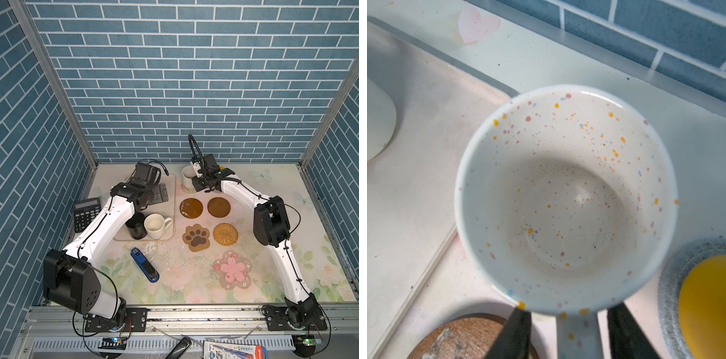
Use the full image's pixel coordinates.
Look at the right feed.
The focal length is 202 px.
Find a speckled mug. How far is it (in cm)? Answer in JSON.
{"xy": [566, 199], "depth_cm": 16.6}
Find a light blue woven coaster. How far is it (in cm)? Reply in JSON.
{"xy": [669, 285], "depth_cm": 16.4}
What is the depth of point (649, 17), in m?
0.199
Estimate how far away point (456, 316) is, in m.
0.161
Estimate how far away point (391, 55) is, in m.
0.224
